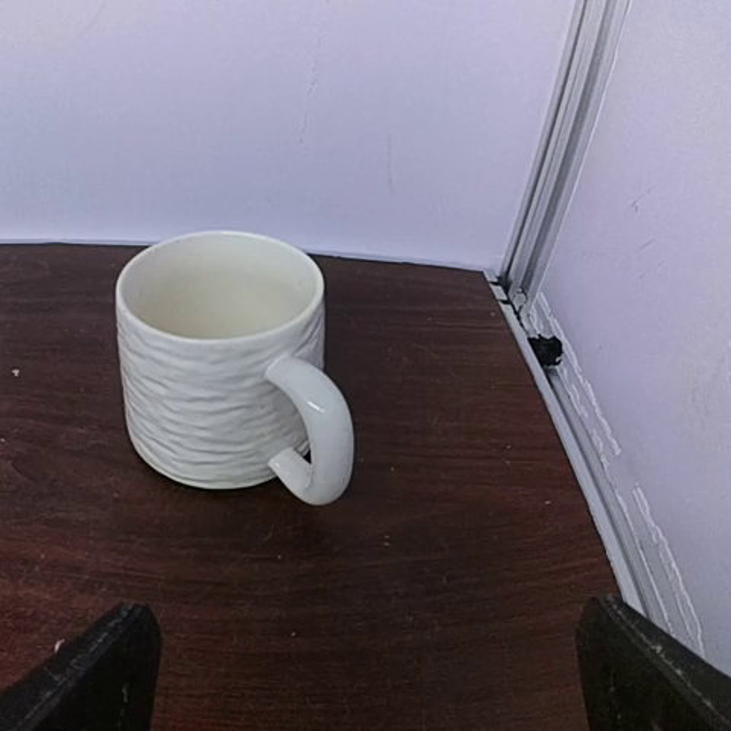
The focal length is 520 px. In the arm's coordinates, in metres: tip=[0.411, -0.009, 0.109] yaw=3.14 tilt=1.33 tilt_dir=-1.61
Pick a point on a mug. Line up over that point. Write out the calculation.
Mug: pixel (217, 399)
Going straight down, the gripper lands: below the picture
Error right in the picture ≈ -0.053 m
Error up in the picture ≈ 0.106 m
Picture right, in the arm's axes = (cos(yaw), sin(yaw)) = (cos(3.14), sin(3.14)) = (-1.000, 0.002)
Picture up, in the arm's axes = (-sin(yaw), cos(yaw)) = (-0.002, -1.000)
Move = error right * picture right + error up * picture up = -0.053 * (-1.000, 0.002) + 0.106 * (-0.002, -1.000) = (0.053, -0.106) m
Goal = tip + move = (0.411, -0.009) + (0.053, -0.106) = (0.464, -0.115) m
Length of the move = sqrt(0.053^2 + (-0.106)^2) = 0.119 m
Already lined up (within 0.02 m)? 0.119 >= 0.02, so no
